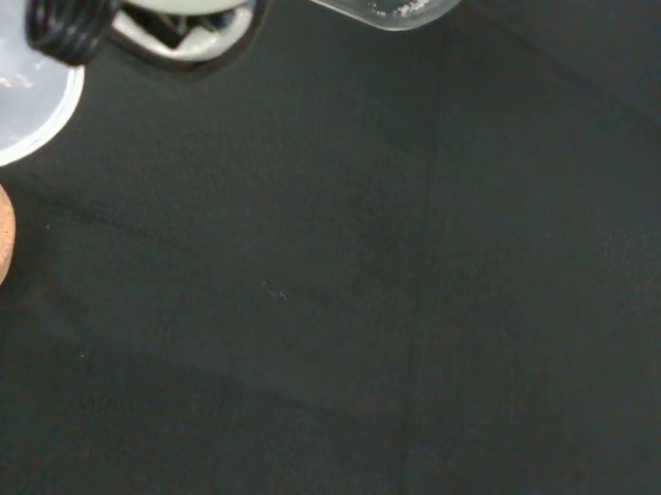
Find the depth of pixel (583, 422). Report lengths in mm. A rough figure will do.
Answer:
469 mm
how about pixel (414, 454), is it farther than 230 mm from the camera
(Y/N)
Answer:
Y
Guess how far pixel (50, 317) is from the lens. Report lengths in mm. A rough figure will do.
Answer:
315 mm
Give the depth of pixel (289, 43) relative to the camera. Report lengths in mm. A rough figure will do.
Answer:
470 mm
Camera distance of pixel (430, 57) in mm? A rough figure will do.
Answer:
547 mm
Pixel (57, 175) closer than 200 mm to the lens? (Y/N)
Answer:
N
Find the distance between pixel (289, 43) and pixel (57, 175). Report lengths in mm. A rough figure will do.
Answer:
205 mm
